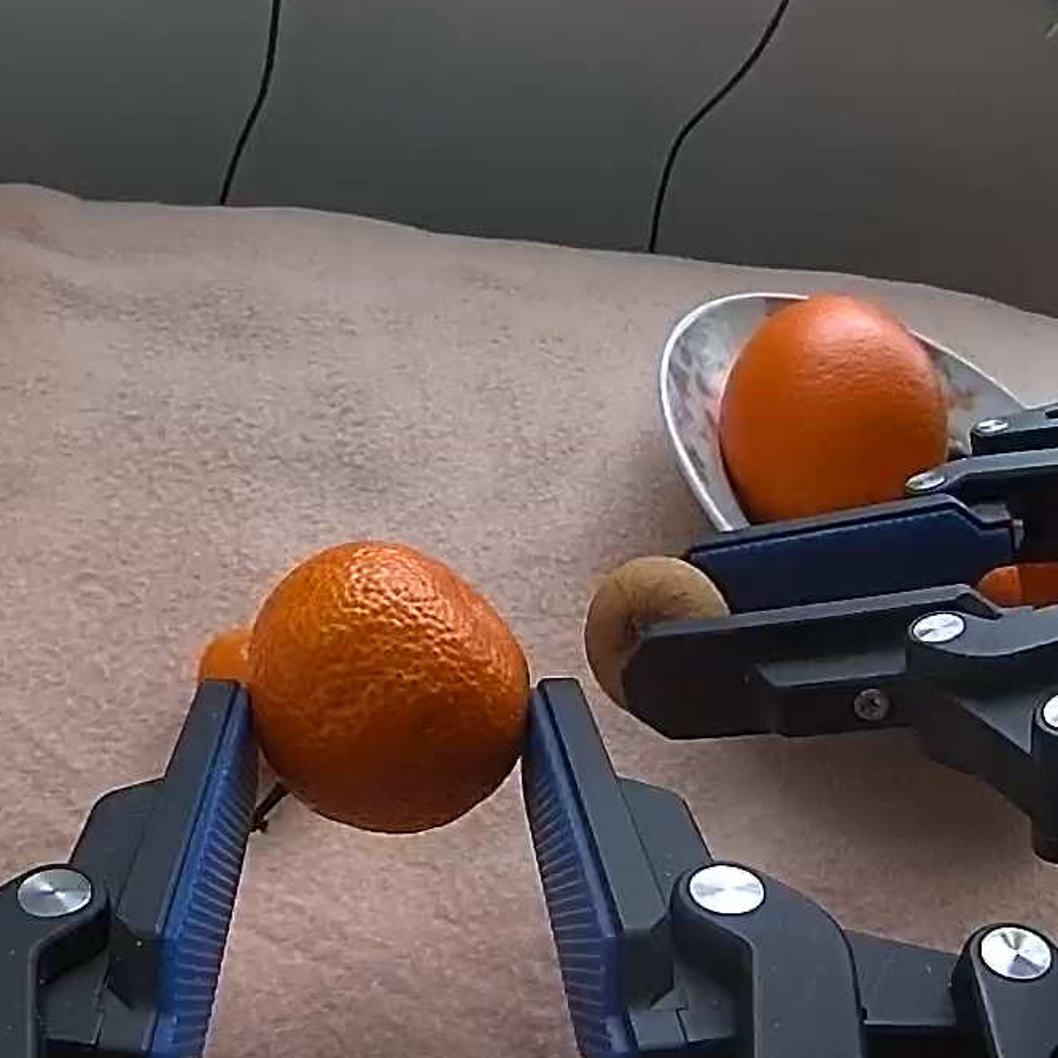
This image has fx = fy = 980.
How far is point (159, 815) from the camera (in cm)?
9.0
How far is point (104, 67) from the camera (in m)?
0.419
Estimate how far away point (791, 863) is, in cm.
18.4
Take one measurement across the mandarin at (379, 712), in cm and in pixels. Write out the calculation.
Real size: about 3.6 cm
Endpoints: (318, 551), (424, 831)
Size in the image = sqrt((424 - 318)^2 + (831 - 551)^2) = 299 px
